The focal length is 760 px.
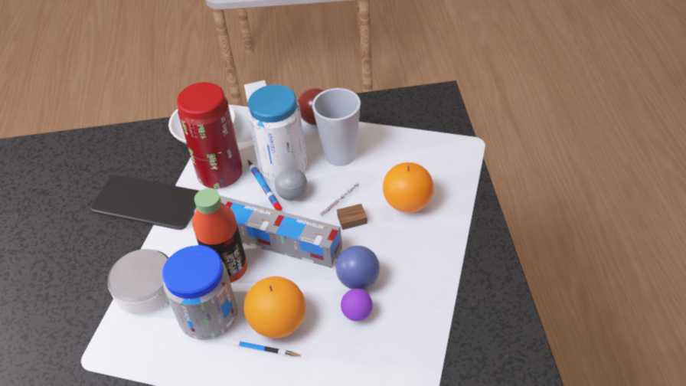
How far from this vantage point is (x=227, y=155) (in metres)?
1.063

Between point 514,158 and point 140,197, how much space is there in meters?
1.294

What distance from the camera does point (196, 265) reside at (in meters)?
0.884

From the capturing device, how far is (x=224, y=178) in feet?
3.569

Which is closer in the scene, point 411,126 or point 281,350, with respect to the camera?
point 281,350

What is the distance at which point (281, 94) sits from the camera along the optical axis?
40.86 inches

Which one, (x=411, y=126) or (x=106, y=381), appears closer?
(x=106, y=381)

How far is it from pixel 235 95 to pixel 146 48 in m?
0.590

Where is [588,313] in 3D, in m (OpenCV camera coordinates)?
(0.575, 0.283, 1.773)

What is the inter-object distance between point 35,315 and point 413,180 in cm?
52.3

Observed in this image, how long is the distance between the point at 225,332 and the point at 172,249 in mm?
164

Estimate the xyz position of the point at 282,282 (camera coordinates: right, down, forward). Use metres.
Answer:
(-0.072, 0.107, 0.908)

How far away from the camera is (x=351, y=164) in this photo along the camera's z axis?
1.124 metres

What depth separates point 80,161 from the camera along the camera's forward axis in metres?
1.164

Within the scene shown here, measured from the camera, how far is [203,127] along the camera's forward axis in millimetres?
1010

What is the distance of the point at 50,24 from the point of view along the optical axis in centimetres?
270.7

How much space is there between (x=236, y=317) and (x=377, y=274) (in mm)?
184

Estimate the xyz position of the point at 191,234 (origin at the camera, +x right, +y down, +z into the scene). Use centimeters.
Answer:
(-21.1, 5.8, 105.2)

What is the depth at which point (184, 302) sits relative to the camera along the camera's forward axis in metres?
0.873

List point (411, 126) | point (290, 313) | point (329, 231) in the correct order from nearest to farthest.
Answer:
point (290, 313) → point (329, 231) → point (411, 126)

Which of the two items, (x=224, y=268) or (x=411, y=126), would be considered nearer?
(x=224, y=268)

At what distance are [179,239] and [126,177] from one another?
0.149 meters

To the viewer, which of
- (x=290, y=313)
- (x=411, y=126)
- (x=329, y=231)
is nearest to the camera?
(x=290, y=313)
